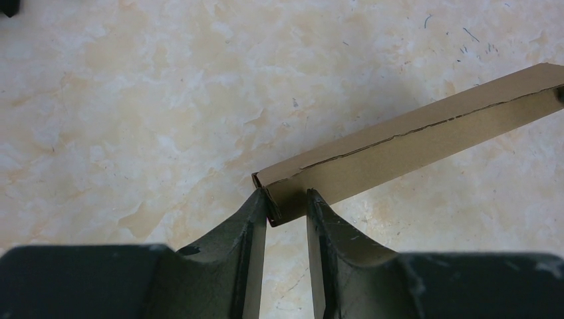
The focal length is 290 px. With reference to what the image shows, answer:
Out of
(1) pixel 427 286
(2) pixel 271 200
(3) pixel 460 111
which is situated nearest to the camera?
(1) pixel 427 286

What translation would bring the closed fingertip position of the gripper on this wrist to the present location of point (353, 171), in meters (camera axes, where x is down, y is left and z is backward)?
(-0.013, -0.036, -0.007)

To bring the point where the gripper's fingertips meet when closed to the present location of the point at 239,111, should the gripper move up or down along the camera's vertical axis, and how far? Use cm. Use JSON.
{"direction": "up", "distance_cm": 6.8}

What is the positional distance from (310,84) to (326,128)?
5.1 cm

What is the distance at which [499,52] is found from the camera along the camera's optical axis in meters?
0.332

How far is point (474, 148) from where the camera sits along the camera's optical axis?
309 millimetres

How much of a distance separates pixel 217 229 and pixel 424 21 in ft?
1.151

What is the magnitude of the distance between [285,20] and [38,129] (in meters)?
0.272

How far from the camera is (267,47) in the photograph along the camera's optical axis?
0.308 meters

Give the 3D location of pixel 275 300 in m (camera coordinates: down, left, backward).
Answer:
(0.131, 0.010, -0.266)

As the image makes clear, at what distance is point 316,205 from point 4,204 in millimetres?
306

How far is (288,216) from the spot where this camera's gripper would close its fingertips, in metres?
0.010

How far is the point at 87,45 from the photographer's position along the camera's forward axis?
29.1cm

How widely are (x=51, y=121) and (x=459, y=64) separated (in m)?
0.434

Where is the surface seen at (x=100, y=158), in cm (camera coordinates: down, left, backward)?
(-0.1, 17.9, -27.4)

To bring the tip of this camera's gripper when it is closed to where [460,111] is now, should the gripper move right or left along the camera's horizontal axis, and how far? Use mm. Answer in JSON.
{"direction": "right", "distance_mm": 103}

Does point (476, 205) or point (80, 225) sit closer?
point (80, 225)

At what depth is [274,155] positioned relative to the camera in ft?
0.947

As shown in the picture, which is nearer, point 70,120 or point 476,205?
point 70,120

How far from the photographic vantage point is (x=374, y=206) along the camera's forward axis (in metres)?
0.289

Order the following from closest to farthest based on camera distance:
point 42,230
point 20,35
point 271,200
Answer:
point 271,200 < point 42,230 < point 20,35

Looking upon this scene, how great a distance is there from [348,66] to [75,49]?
283 millimetres

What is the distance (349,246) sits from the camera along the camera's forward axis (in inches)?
3.06

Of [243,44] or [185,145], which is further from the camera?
[243,44]

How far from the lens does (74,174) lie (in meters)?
0.269

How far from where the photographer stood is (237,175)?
28.3cm

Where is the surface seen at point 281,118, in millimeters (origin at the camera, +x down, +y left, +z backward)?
(-42, 5, -296)
